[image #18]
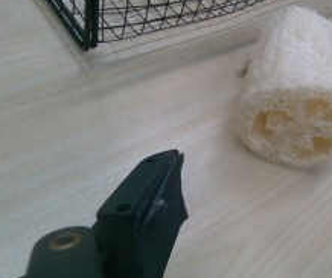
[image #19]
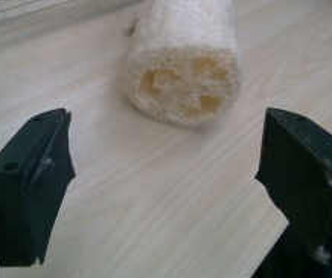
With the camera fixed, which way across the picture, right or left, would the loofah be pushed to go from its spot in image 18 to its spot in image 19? left
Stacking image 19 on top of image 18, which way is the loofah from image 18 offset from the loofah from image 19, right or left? right
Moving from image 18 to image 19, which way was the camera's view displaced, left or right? right
